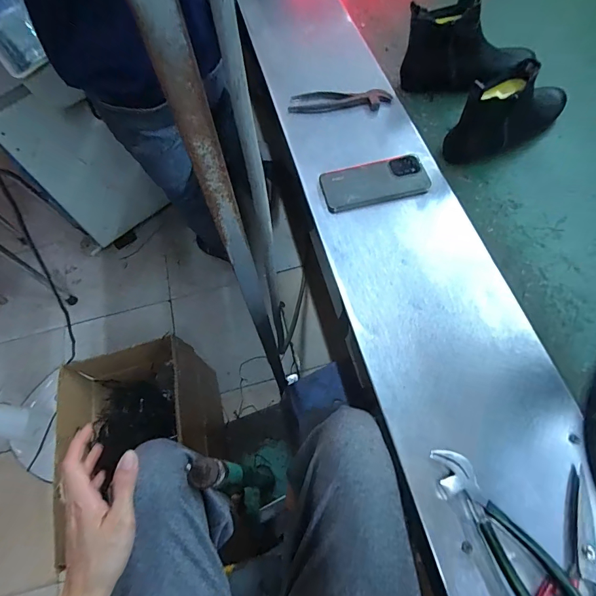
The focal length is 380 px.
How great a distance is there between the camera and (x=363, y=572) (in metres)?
0.388

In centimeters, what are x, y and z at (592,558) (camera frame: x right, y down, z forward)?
(30.4, 26.9, 38.8)

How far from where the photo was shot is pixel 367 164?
643 mm

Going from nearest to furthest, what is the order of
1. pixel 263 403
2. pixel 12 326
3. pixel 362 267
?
1. pixel 362 267
2. pixel 263 403
3. pixel 12 326

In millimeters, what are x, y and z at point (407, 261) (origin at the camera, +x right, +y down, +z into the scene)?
(164, -54, 563)

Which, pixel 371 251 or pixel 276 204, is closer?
pixel 371 251

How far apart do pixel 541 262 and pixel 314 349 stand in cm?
83.6

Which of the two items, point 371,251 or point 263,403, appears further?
point 263,403

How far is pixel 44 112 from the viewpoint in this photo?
102.9 centimetres

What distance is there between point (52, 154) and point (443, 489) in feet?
4.306

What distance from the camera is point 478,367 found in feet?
1.623

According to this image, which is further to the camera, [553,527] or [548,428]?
[548,428]

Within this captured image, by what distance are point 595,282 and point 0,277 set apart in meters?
1.858

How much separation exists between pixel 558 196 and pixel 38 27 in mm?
925

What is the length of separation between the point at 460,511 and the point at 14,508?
52.78 inches

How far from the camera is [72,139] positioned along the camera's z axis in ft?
3.705

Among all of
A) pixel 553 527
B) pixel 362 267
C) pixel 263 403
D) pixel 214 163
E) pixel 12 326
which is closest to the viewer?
pixel 214 163

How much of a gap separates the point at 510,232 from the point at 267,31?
2.248ft

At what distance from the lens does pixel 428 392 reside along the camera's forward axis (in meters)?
0.481

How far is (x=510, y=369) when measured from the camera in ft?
1.610

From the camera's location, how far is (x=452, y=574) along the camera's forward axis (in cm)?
39.5

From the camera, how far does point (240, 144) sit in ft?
1.143

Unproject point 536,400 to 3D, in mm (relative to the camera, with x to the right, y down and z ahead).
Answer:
(299, 129, 471)
